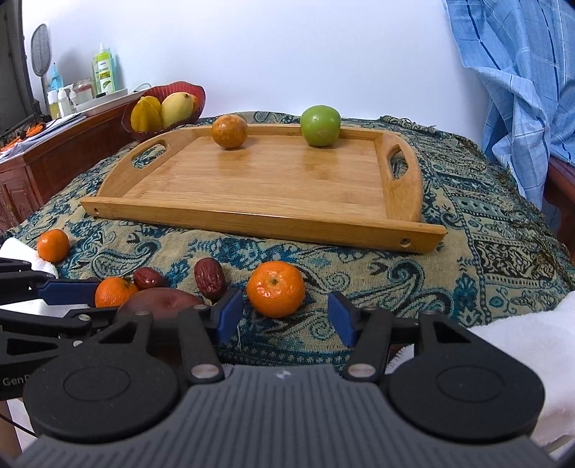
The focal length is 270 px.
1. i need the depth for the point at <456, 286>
17 cm
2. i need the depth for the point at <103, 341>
6 cm
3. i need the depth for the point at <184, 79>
71 cm
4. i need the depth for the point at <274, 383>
5 cm
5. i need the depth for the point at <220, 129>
35 cm
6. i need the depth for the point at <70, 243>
24 cm
